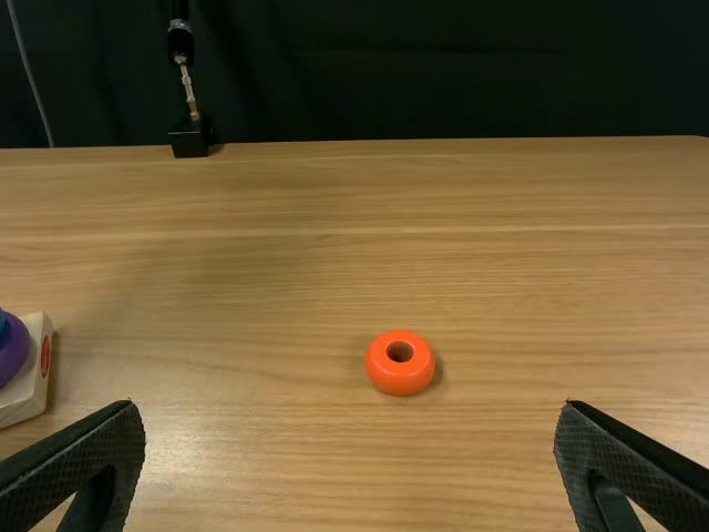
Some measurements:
Can you tell how far the spot at pixel (x=566, y=268) is from the camera, in centimetres? The spot at pixel (x=566, y=268) lies at roughly 36.1 centimetres from the camera.
How far apart, point to point, are the spot at pixel (x=586, y=472) and the spot at pixel (x=142, y=155), in centimetres? Going straight from the spot at pixel (x=586, y=472) to the spot at pixel (x=142, y=155) covers 63.0 centimetres.
Tell me how far into the scene the spot at pixel (x=596, y=167) sits, measured from the camera. Report lengths in centimetres. The distance between the lens and the spot at pixel (x=596, y=167) is 51.0 centimetres.
How far does the camera sit from the spot at pixel (x=586, y=472), in centimetres? Along the camera's viewing axis, the spot at pixel (x=586, y=472) is 8.2 centimetres out.
How far does the spot at pixel (x=69, y=453) sit from the spot at pixel (x=566, y=268), in centimetres? Going straight from the spot at pixel (x=566, y=268) to the spot at pixel (x=69, y=453) covers 37.1 centimetres.
In this picture, how far from the camera is the spot at pixel (x=142, y=155), in centimetres? Measured from the camera, the spot at pixel (x=142, y=155) is 58.5 centimetres away.
Please tell me the depth of the spot at pixel (x=69, y=453) as seen from the camera. Report lengths in centimetres. From where the picture was taken, the spot at pixel (x=69, y=453) is about 7.2 centimetres away.
Please report the distance between the lens and the spot at pixel (x=123, y=132). Report lengths in centimetres. The spot at pixel (x=123, y=132) lies at roughly 73.8 centimetres from the camera.
